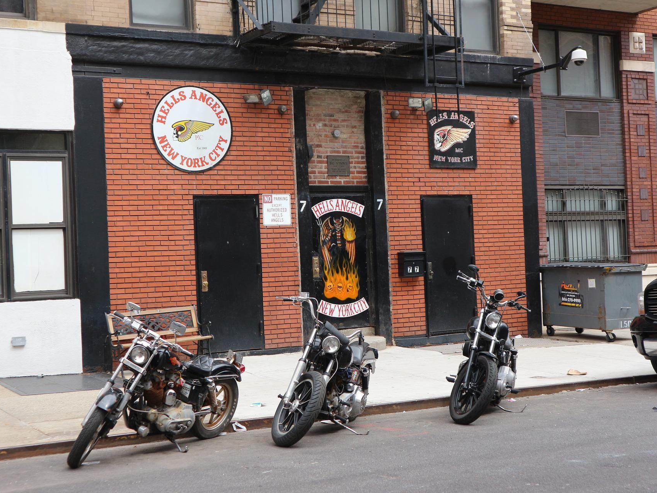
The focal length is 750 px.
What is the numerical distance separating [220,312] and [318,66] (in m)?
4.11

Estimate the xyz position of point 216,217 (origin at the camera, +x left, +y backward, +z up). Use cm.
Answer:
(167, -1113, 44)

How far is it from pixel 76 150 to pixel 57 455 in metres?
4.95

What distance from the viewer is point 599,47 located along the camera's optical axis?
16212 mm

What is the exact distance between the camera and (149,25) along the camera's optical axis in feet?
35.5

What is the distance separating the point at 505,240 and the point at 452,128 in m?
2.23

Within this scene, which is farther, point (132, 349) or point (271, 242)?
point (271, 242)

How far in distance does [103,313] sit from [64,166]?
2060 mm

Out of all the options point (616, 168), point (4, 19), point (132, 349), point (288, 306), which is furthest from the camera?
point (616, 168)

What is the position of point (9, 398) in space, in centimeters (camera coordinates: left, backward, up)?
(361, -848, -171)

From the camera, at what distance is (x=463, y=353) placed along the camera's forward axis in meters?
7.61

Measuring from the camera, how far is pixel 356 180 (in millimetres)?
12372

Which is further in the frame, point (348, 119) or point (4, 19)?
point (348, 119)

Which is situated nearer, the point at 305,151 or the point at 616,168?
the point at 305,151

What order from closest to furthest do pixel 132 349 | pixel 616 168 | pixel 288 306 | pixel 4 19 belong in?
pixel 132 349, pixel 4 19, pixel 288 306, pixel 616 168

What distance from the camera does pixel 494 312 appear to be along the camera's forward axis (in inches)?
307

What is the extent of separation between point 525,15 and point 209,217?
22.9ft

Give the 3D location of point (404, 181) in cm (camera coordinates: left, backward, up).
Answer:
(-126, -1257, 109)

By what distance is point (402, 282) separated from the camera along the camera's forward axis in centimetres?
1250

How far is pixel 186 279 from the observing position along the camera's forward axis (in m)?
10.9

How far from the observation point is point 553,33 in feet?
51.5

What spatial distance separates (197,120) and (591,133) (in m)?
8.99

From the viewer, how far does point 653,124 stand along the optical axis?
54.5ft
